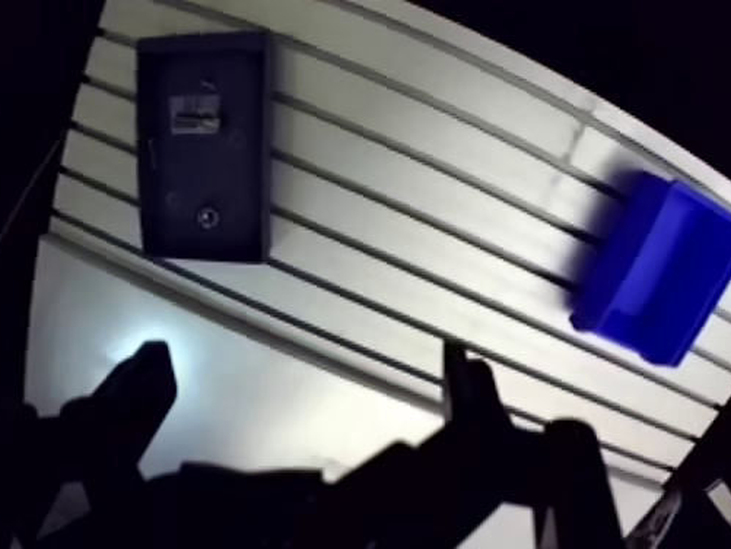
The distance from the camera to the point at (273, 234) is 53.0 cm.
The image puts the point at (76, 500) at a depth of 66.2 cm.
The point at (45, 412) sits 61.7 cm from the camera.
The camera sees the point at (499, 237) at a depth of 50.8 cm.
The point at (95, 304) sits 56.1 cm from the camera.
The image puts the point at (216, 285) at a depth of 55.7 cm.
